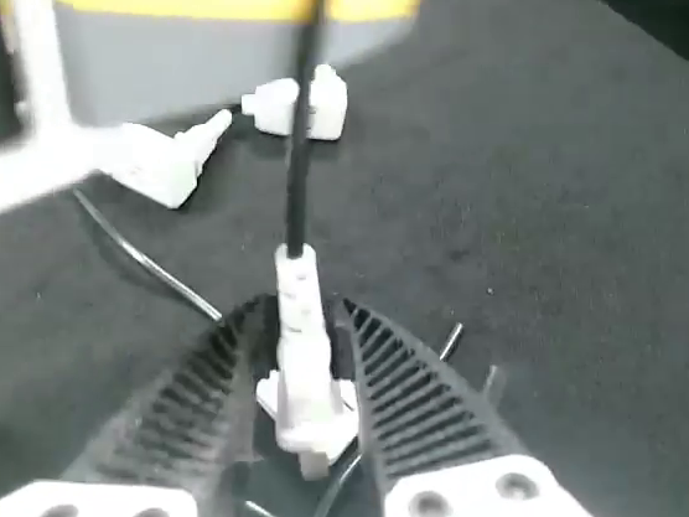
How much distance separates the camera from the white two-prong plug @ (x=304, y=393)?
13.1cm
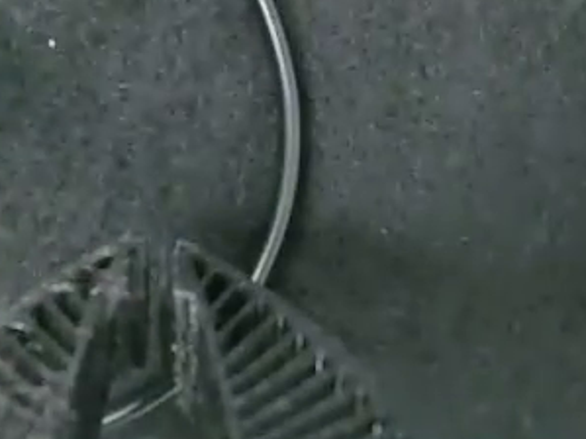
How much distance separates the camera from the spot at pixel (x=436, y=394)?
17.0cm
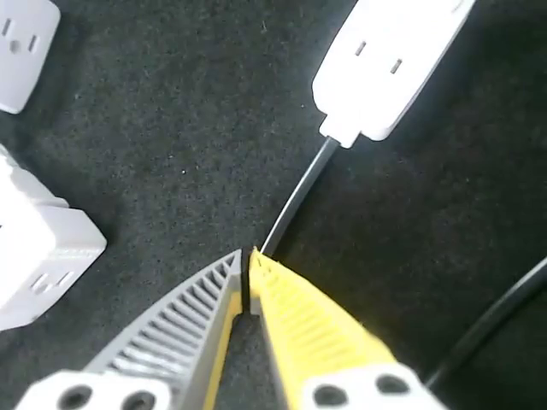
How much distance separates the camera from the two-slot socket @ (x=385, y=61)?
11.2cm
